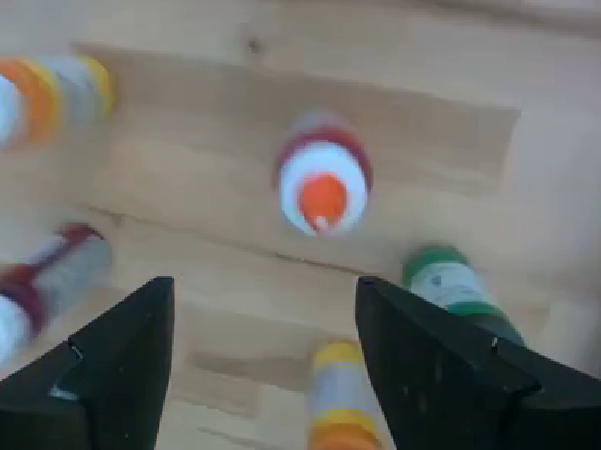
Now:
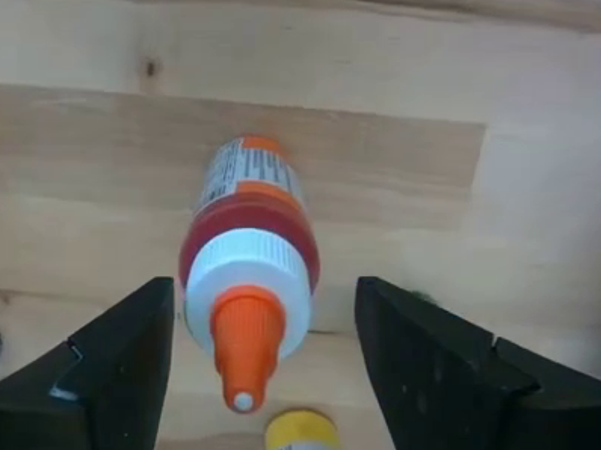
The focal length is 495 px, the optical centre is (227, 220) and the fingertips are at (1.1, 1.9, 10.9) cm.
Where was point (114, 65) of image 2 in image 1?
[227, 43]
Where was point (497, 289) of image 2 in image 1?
[519, 252]
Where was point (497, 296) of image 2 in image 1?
[518, 258]
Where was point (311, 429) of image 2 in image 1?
[350, 359]
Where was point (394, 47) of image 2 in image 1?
[449, 43]
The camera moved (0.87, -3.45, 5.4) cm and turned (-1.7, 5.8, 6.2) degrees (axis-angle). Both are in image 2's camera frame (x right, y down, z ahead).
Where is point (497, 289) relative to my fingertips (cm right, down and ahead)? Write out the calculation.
In image 1: (519, 252)
Lens distortion: small
Without the rotation = (519, 252) rotated by (1.7, -5.8, -6.2) degrees = (456, 209)
Disparity in y = 209 - 289 = -80 px
Pixels from centre = 209 - 220 = -11 px
Depth = (focal length × move down - pixels from centre × move ahead) / disparity = (495 × (-3.45) - (-11) × 5.4) / (-80) = (-1707.75 - (-59.4)) / (-80) = -1648.35 / (-80) = 20.6 cm
Right of the camera ≈ 11.4 cm
Down from the camera ≈ 2.9 cm
Offset = (right, down, depth) - fingertips = (11.4, 2.9, 20.6) - (1.1, 1.9, 10.9) = (10.3, 1.0, 9.7) cm
Between the fingers? no
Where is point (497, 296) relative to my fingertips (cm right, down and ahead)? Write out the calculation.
In image 1: (518, 258)
Lens distortion: small
Without the rotation = (518, 258) rotated by (1.7, -5.8, -6.2) degrees = (455, 214)
Disparity in y = 214 - 296 = -82 px
Pixels from centre = 214 - 220 = -6 px
Depth = (focal length × move down - pixels from centre × move ahead) / disparity = (495 × (-3.45) - (-6) × 5.4) / (-82) = (-1707.75 - (-32.4)) / (-82) = -1675.35 / (-82) = 20.4 cm
Right of the camera = (x - centre x) × depth / focal length = (497 - 227) × 20.4 / 495 = 11.1 cm
Down from the camera = (y - centre y) × depth / focal length = (296 - 220) × 20.4 / 495 = 3.1 cm
Offset = (right, down, depth) - fingertips = (11.1, 3.1, 20.4) - (1.1, 1.9, 10.9) = (10.0, 1.2, 9.5) cm
Between the fingers? no
